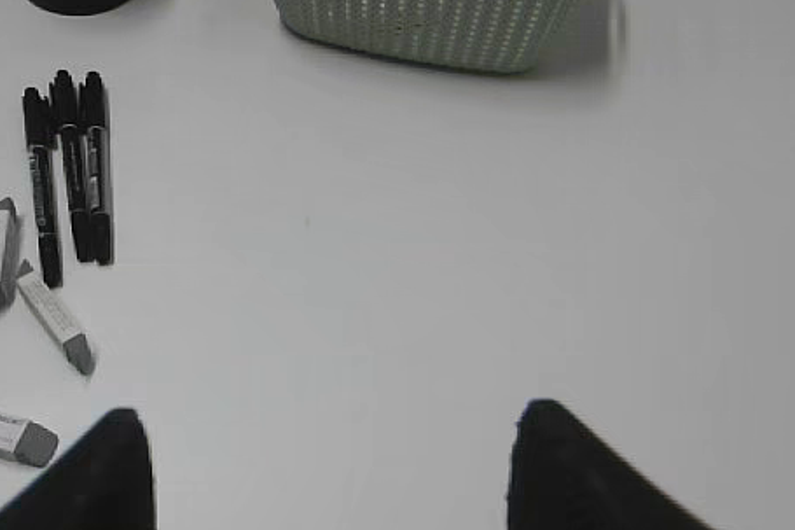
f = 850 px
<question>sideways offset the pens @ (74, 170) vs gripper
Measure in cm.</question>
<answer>Left: 12.9cm.</answer>
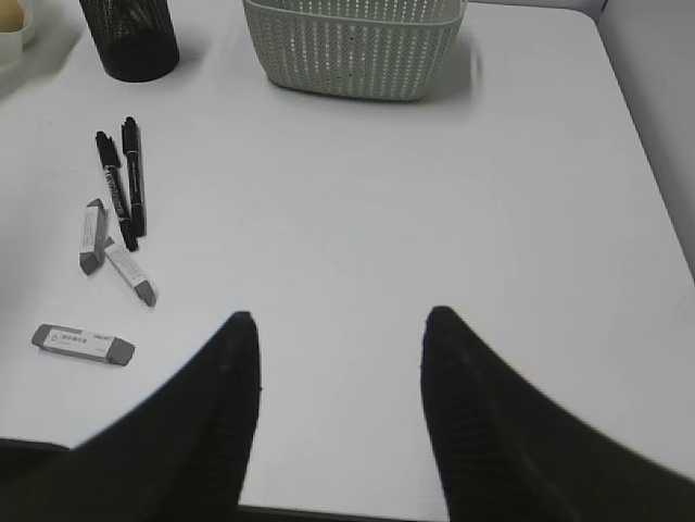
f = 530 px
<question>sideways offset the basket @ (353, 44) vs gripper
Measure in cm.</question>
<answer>Right: 1.5cm.</answer>
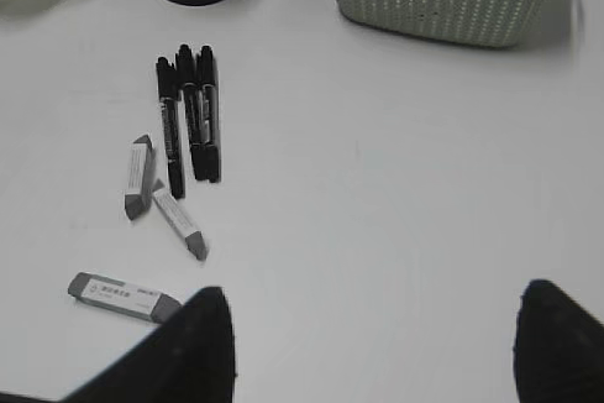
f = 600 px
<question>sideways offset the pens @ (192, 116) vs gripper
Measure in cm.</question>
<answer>Left: 13.0cm.</answer>
